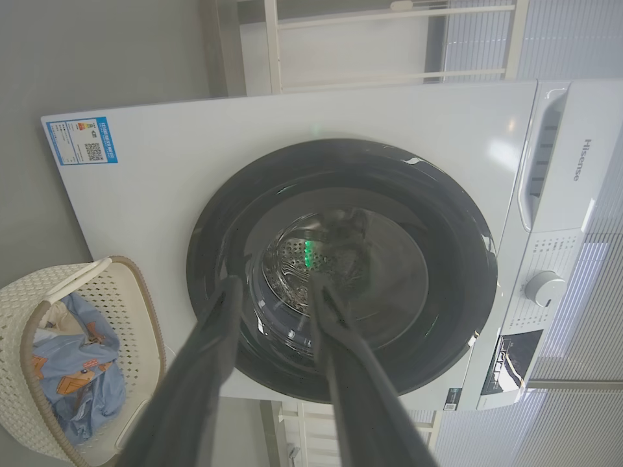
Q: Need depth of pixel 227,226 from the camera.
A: 466 mm.
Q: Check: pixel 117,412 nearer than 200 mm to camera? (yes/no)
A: No.
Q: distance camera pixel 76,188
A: 476 mm.
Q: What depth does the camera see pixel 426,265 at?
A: 502 mm.
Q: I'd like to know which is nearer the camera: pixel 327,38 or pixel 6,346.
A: Pixel 6,346.
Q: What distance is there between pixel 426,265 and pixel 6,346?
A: 555 mm.
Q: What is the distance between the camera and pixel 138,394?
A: 543 mm.
